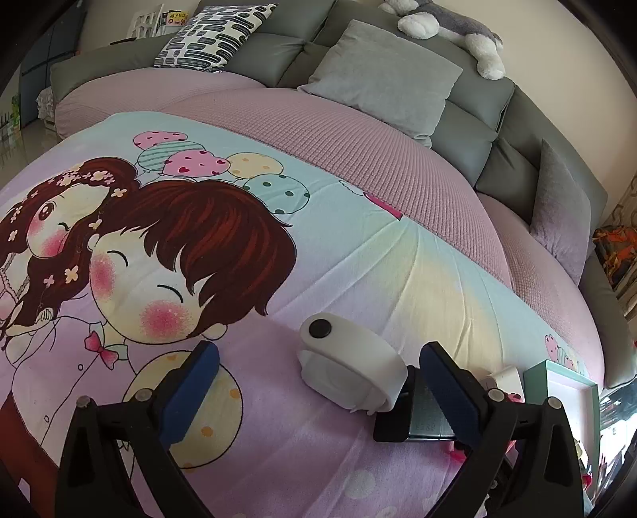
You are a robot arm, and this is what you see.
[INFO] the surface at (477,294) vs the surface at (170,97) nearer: The surface at (477,294)
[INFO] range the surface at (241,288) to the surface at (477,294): 228 mm
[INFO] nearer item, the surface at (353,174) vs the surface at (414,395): The surface at (414,395)
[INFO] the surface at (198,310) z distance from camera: 121 mm
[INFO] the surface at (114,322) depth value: 100 mm
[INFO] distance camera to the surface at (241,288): 137 mm
